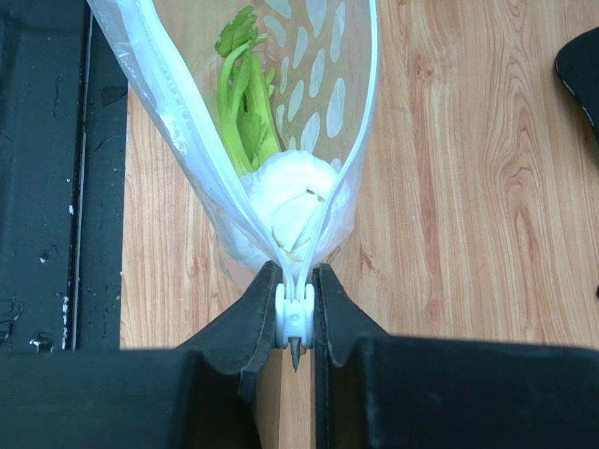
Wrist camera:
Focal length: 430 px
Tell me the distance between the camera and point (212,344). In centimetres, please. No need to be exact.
8 centimeters.
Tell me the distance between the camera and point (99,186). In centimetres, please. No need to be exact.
36 centimeters.
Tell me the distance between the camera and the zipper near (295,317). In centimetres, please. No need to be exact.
11 centimeters.
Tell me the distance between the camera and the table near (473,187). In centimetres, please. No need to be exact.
40 centimeters.
